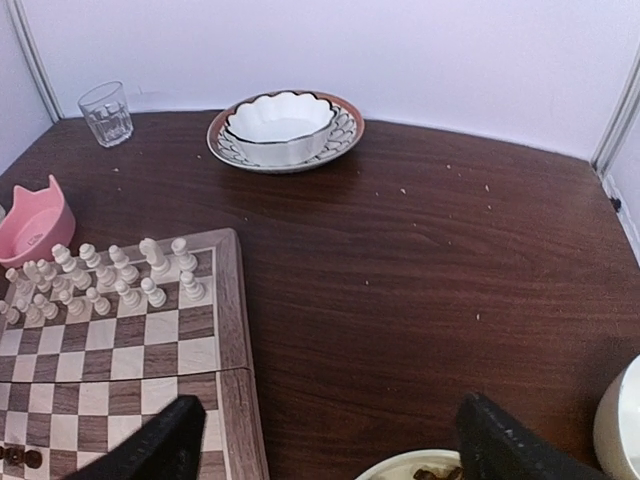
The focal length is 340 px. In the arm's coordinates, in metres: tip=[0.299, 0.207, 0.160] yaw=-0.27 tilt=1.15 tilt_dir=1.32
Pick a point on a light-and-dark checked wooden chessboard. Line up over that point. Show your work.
Light-and-dark checked wooden chessboard: pixel (85, 377)
Going straight down, the gripper lands at: (340, 459)
Gap right in the image ~ -0.205 m
Gap up in the image ~ 0.038 m
Image right, in the arm's axes = (cos(yaw), sin(yaw)) = (cos(-0.27), sin(-0.27)) = (0.964, -0.267)
Image up, in the arm's axes = (-sin(yaw), cos(yaw)) = (0.267, 0.964)
Move = gap right * image right + gap up * image up = -0.205 * (0.964, -0.267) + 0.038 * (0.267, 0.964) = (-0.187, 0.091) m
New position = tip + move = (0.299, 0.207) + (-0.187, 0.091) = (0.112, 0.298) m
Distance to move = sqrt((-0.187)**2 + 0.091**2) = 0.208 m
Lined up to begin with (within 0.02 m)? 0.208 >= 0.02, so no
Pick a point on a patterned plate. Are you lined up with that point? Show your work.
Patterned plate: pixel (347, 130)
Going straight down, the gripper lands at: (340, 459)
Gap right in the image ~ 0.021 m
Gap up in the image ~ 0.367 m
Image right, in the arm's axes = (cos(yaw), sin(yaw)) = (cos(-0.27), sin(-0.27)) = (0.964, -0.267)
Image up, in the arm's axes = (-sin(yaw), cos(yaw)) = (0.267, 0.964)
Move = gap right * image right + gap up * image up = 0.021 * (0.964, -0.267) + 0.367 * (0.267, 0.964) = (0.118, 0.348) m
New position = tip + move = (0.299, 0.207) + (0.118, 0.348) = (0.417, 0.555) m
Distance to move = sqrt(0.118**2 + 0.348**2) = 0.367 m
Lined up (within 0.02 m)? 0.367 >= 0.02, so no
